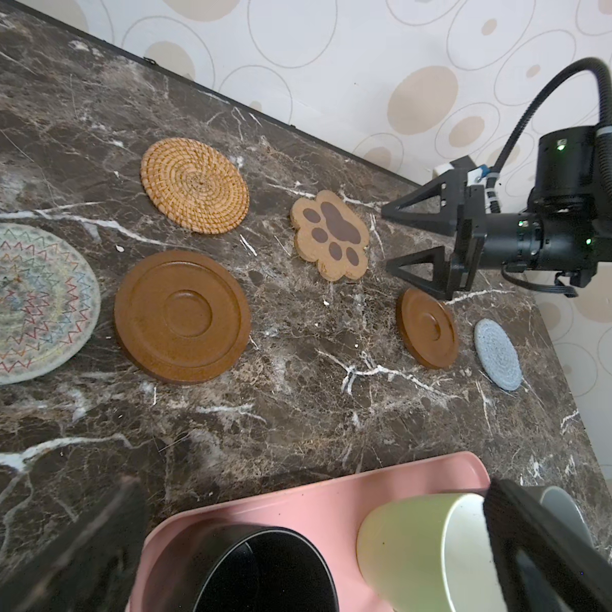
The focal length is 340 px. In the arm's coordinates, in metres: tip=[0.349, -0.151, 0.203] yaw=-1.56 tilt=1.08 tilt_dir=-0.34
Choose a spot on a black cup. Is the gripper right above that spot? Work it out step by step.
Black cup: at (247, 575)
Going straight down, the gripper lands at: (160, 512)
Offset right in the image: about 0.065 m
Offset up in the image: about -0.037 m
Image right, in the arm's axes = (cos(yaw), sin(yaw)) = (cos(-1.56), sin(-1.56)) = (0.011, -1.000)
Image up, in the arm's axes = (-sin(yaw), cos(yaw)) = (1.000, 0.011)
Move = offset right * image right + offset up * image up = 0.065 * (0.011, -1.000) + (-0.037) * (1.000, 0.011) = (-0.036, -0.065) m
Goal = tip + move = (0.349, -0.151) + (-0.036, -0.065) = (0.313, -0.216) m
Distance to move = sqrt((-0.036)^2 + (-0.065)^2) = 0.074 m
Lined up (within 0.02 m)? 0.074 >= 0.02, so no
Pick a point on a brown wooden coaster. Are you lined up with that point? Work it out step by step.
Brown wooden coaster: at (179, 309)
Going straight down, the gripper lands at: (160, 512)
Offset right in the image: about -0.014 m (measured in the arm's xy plane; from this camera angle, the point appears right of the landing spot)
Offset up in the image: about 0.139 m
Image right, in the arm's axes = (cos(yaw), sin(yaw)) = (cos(-1.56), sin(-1.56)) = (0.011, -1.000)
Image up, in the arm's axes = (-sin(yaw), cos(yaw)) = (1.000, 0.011)
Move = offset right * image right + offset up * image up = -0.014 * (0.011, -1.000) + 0.139 * (1.000, 0.011) = (0.139, 0.016) m
Goal = tip + move = (0.349, -0.151) + (0.139, 0.016) = (0.488, -0.135) m
Distance to move = sqrt(0.139^2 + 0.016^2) = 0.140 m
Lined up (within 0.02 m)? 0.140 >= 0.02, so no
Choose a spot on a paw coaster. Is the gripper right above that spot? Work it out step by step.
Paw coaster: at (332, 232)
Going straight down, the gripper lands at: (160, 512)
Offset right in the image: about 0.143 m
Offset up in the image: about 0.284 m
Image right, in the arm's axes = (cos(yaw), sin(yaw)) = (cos(-1.56), sin(-1.56)) = (0.011, -1.000)
Image up, in the arm's axes = (-sin(yaw), cos(yaw)) = (1.000, 0.011)
Move = offset right * image right + offset up * image up = 0.143 * (0.011, -1.000) + 0.284 * (1.000, 0.011) = (0.286, -0.140) m
Goal = tip + move = (0.349, -0.151) + (0.286, -0.140) = (0.635, -0.291) m
Distance to move = sqrt(0.286^2 + (-0.140)^2) = 0.318 m
Lined up (within 0.02 m)? 0.318 >= 0.02, so no
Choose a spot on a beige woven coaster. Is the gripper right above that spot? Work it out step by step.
Beige woven coaster: at (196, 189)
Going straight down, the gripper lands at: (160, 512)
Offset right in the image: about -0.021 m (measured in the arm's xy plane; from this camera angle, the point appears right of the landing spot)
Offset up in the image: about 0.263 m
Image right, in the arm's axes = (cos(yaw), sin(yaw)) = (cos(-1.56), sin(-1.56)) = (0.011, -1.000)
Image up, in the arm's axes = (-sin(yaw), cos(yaw)) = (1.000, 0.011)
Move = offset right * image right + offset up * image up = -0.021 * (0.011, -1.000) + 0.263 * (1.000, 0.011) = (0.263, 0.024) m
Goal = tip + move = (0.349, -0.151) + (0.263, 0.024) = (0.612, -0.127) m
Distance to move = sqrt(0.263^2 + 0.024^2) = 0.264 m
Lined up (within 0.02 m)? 0.264 >= 0.02, so no
